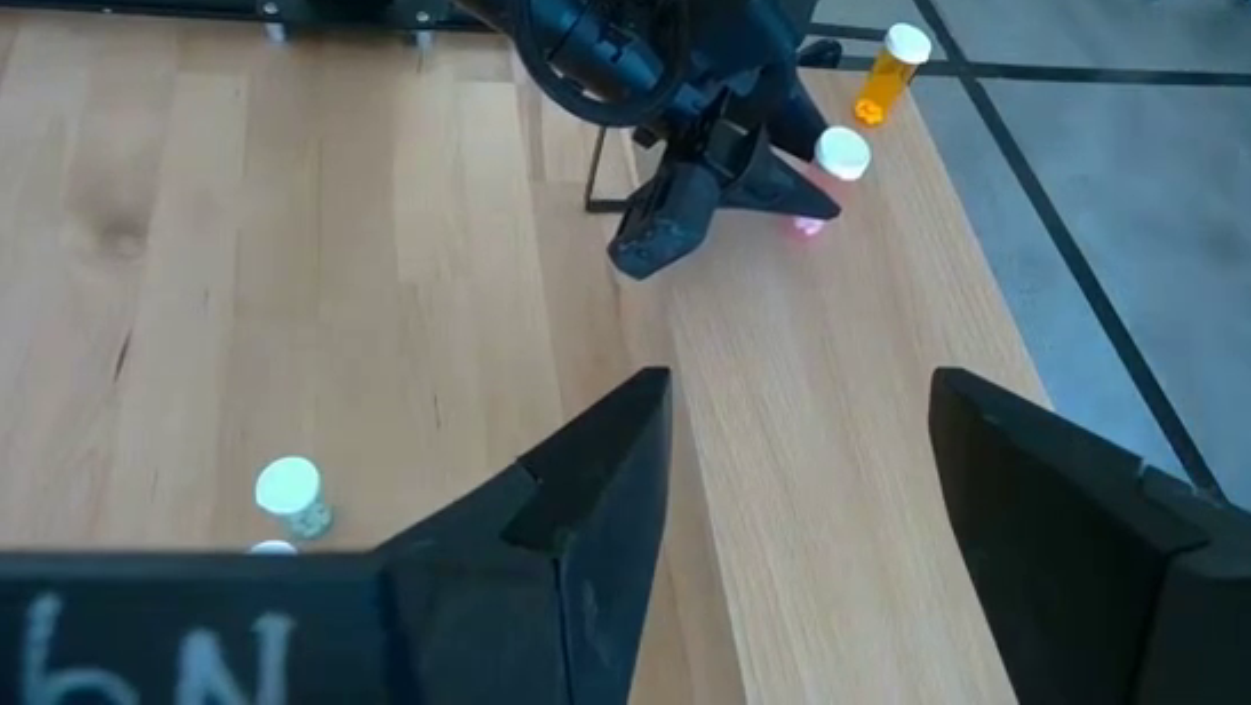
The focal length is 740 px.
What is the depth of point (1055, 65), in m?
2.492
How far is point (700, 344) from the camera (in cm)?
35.1
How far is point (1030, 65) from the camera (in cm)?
244.8
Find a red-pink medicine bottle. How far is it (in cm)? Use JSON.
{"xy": [842, 152], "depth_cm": 38.1}
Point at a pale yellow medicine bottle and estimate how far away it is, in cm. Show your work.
Location: (902, 56)
Edge pixels: (871, 125), (916, 27)
Size in the image = √((916 − 871)² + (125 − 27)²) = 108 px
Real size ≈ 6.8 cm
Depth = focal length × real size / size in the image = 740 × 6.8 / 108 = 46.6 cm
